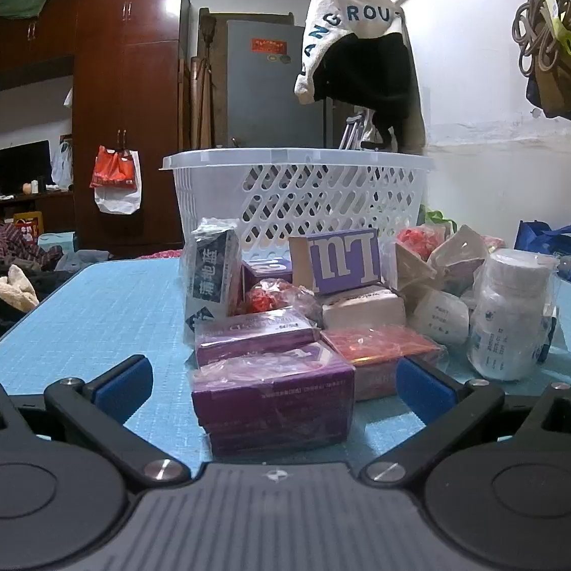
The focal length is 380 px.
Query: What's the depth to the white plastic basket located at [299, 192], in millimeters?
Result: About 335 millimeters
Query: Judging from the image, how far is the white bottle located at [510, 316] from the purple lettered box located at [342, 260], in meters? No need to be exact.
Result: About 0.11 meters
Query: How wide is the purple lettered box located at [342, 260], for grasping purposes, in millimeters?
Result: About 39 millimeters
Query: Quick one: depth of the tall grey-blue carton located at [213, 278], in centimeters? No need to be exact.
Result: About 22 centimeters
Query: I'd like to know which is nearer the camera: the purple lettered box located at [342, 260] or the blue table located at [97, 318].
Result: The purple lettered box
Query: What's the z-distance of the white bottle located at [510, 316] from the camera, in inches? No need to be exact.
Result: About 7 inches
